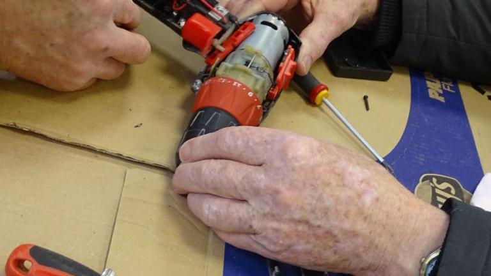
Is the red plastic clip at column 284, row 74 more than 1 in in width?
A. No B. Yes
A
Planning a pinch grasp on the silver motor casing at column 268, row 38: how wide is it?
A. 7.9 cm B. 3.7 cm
B
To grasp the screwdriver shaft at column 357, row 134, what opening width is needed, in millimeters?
4 mm
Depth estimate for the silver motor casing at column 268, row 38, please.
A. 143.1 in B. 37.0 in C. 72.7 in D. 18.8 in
D
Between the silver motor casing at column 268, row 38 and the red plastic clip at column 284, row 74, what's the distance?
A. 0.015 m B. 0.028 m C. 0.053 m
B
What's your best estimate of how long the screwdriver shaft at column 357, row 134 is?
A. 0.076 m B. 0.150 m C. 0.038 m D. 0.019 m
A
